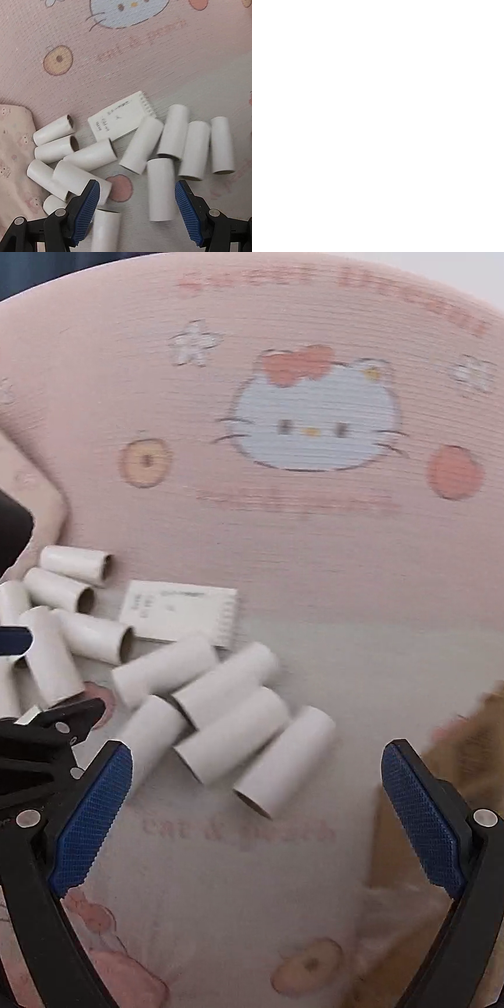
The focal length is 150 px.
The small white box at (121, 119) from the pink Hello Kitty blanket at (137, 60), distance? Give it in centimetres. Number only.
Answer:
13.9
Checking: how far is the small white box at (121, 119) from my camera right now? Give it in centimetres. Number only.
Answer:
32.7
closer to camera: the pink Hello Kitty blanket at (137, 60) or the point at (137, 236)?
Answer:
point at (137, 236)
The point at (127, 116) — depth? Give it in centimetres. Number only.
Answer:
32.7
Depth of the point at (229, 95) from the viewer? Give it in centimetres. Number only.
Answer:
30.8
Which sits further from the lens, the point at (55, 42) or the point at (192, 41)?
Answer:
point at (192, 41)
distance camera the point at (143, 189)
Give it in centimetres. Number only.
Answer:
25.3
